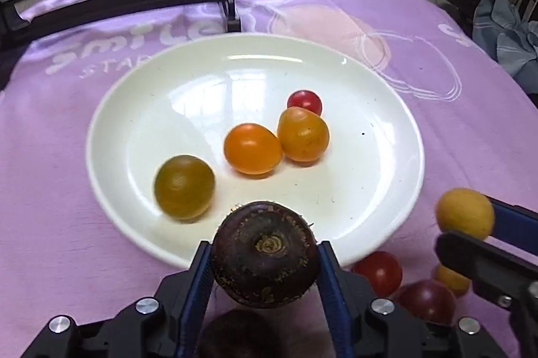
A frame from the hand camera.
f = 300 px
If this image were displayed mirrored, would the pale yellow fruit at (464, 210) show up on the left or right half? left
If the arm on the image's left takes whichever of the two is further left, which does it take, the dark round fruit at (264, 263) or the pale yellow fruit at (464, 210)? the dark round fruit
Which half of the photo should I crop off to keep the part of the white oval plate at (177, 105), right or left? right
